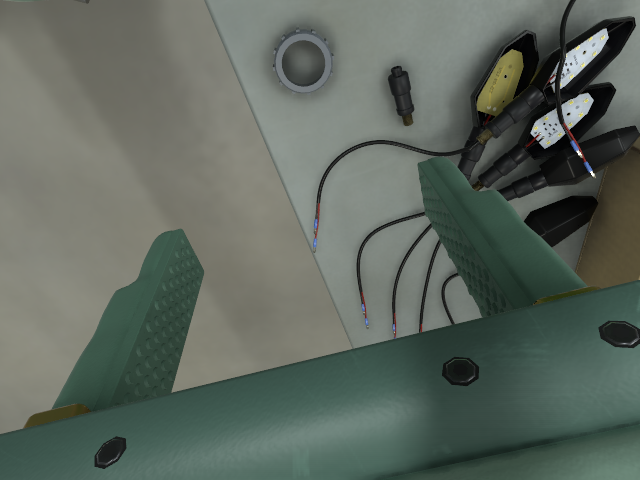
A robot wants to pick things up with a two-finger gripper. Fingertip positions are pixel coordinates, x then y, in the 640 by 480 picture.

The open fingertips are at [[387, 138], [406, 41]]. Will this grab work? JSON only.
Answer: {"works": true}

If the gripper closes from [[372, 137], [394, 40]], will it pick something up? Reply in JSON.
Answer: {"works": false, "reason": "slips"}

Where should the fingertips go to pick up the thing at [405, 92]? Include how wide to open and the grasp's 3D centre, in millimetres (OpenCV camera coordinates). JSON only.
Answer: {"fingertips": [[379, 102], [421, 89]], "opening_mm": 41, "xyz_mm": [76, -136, 412]}

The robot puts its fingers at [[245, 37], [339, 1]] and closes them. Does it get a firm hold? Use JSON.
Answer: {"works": false, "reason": "slips"}

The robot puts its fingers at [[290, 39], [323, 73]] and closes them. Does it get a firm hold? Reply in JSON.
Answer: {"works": false, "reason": "too_narrow"}

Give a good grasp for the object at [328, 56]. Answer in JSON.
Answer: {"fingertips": [[262, 66], [344, 54]]}

